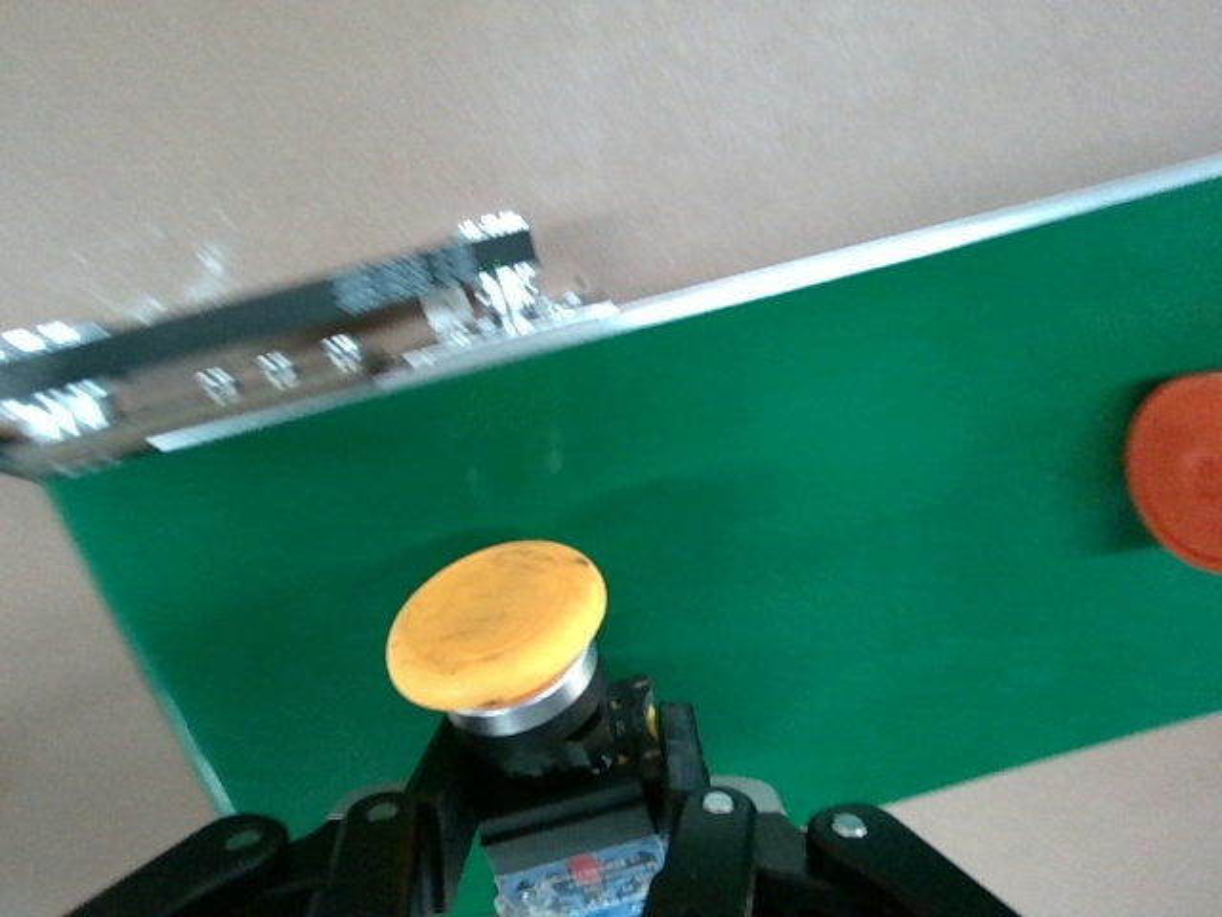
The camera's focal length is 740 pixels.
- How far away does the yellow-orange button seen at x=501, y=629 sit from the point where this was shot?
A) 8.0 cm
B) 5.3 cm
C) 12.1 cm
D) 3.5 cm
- C
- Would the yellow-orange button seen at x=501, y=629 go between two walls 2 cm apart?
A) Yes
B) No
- B
